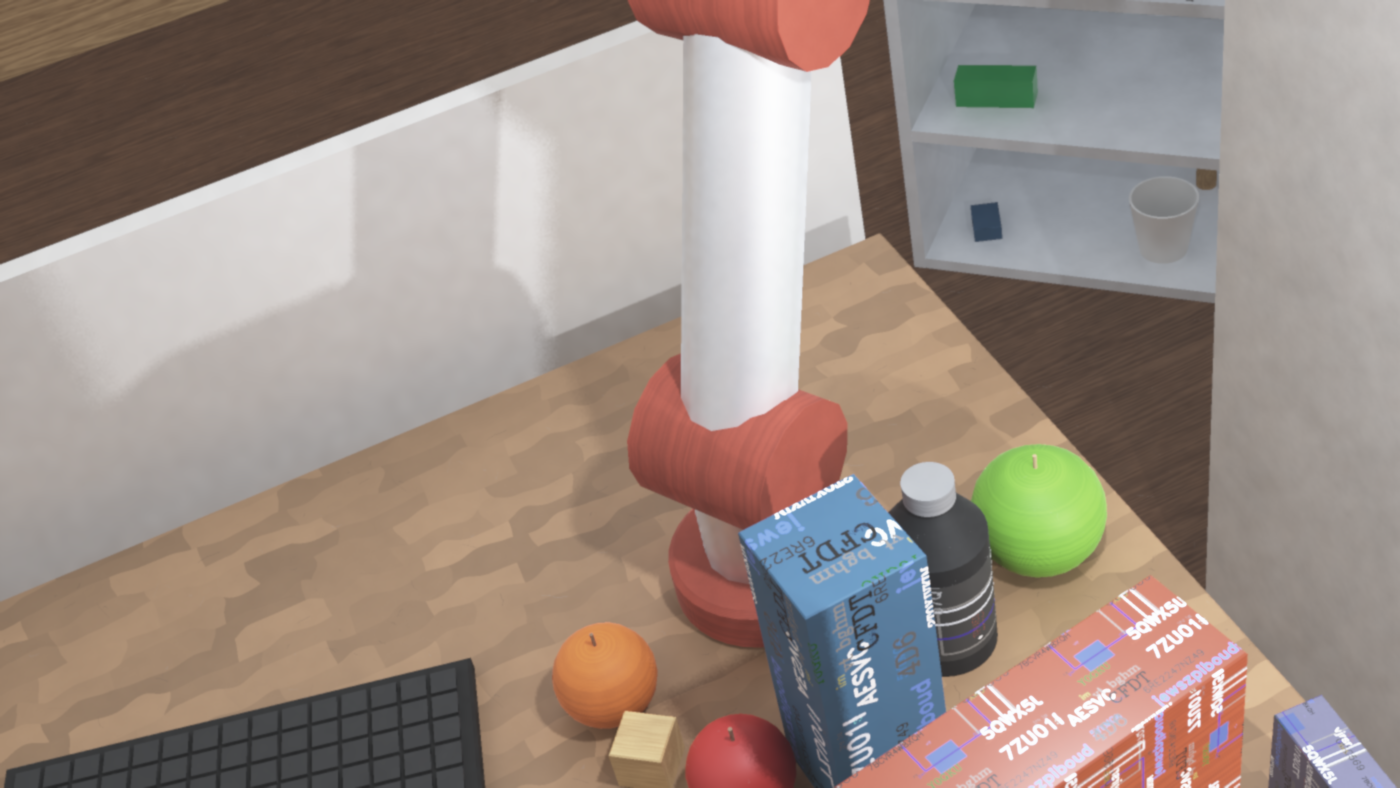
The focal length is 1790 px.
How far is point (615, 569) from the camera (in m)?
1.179
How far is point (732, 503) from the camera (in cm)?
102.7
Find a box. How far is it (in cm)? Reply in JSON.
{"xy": [844, 629], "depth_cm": 89.0}
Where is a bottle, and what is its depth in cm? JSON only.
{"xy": [952, 564], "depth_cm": 100.5}
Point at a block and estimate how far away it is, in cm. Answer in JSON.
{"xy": [647, 750], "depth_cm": 103.0}
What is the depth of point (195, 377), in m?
1.282
